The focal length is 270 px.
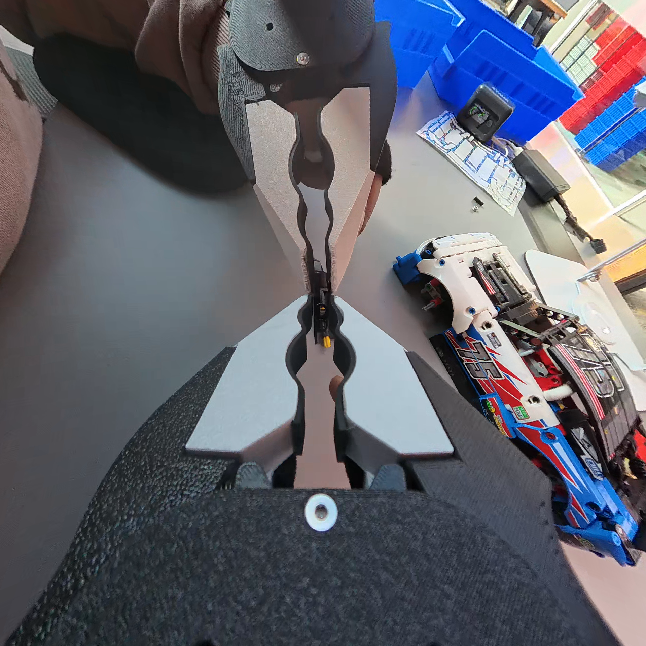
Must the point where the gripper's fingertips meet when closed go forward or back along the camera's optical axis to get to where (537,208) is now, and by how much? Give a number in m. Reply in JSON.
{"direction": "forward", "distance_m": 0.325}

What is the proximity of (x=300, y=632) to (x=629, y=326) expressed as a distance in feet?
1.977

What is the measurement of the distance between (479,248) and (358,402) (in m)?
0.252

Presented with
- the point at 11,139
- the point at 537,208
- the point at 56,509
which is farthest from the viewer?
the point at 537,208

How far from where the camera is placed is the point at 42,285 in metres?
0.158

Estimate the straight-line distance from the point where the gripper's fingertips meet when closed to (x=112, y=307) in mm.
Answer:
131

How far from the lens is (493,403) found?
0.730ft

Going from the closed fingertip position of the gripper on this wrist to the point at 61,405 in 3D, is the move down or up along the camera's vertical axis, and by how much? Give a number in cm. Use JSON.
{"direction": "down", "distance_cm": 5.7}

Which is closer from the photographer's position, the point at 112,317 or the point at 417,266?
the point at 112,317

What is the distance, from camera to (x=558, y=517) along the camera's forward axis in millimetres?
198

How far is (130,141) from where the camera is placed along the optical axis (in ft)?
0.686

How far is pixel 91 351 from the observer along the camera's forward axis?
154 mm

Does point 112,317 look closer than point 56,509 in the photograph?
No

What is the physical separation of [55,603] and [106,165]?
26.3 centimetres

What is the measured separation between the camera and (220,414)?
0.072 metres

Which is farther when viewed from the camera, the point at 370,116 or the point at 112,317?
the point at 112,317

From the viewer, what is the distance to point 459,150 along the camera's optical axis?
0.451 meters

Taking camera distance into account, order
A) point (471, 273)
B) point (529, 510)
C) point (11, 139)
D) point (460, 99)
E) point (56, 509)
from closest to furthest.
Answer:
point (529, 510) < point (56, 509) < point (11, 139) < point (471, 273) < point (460, 99)

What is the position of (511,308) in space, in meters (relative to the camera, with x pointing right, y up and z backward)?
(0.166, 0.013, -0.238)

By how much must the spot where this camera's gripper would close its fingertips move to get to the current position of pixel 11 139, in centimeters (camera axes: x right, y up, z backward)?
(-18.0, 9.2, -0.4)

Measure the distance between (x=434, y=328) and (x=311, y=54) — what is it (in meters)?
0.219

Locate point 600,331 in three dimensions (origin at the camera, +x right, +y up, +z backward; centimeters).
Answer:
(35.9, -1.2, -35.1)

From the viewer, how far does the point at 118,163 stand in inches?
8.30

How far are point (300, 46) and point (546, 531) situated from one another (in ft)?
0.657

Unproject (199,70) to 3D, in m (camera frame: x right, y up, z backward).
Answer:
(-0.092, 0.186, -0.200)

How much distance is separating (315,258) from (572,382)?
21.5 cm

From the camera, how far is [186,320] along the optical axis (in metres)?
0.180
